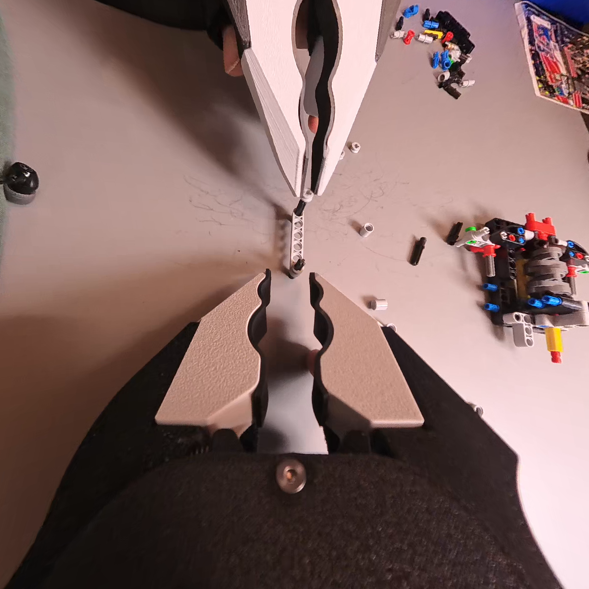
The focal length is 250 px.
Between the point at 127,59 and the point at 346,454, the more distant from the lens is the point at 127,59.
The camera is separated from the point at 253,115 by 194 millimetres.
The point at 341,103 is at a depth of 126 millimetres.
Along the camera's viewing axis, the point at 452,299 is 191 millimetres out.
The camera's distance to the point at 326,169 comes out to 139 millimetres.
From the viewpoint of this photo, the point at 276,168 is 186 millimetres away.
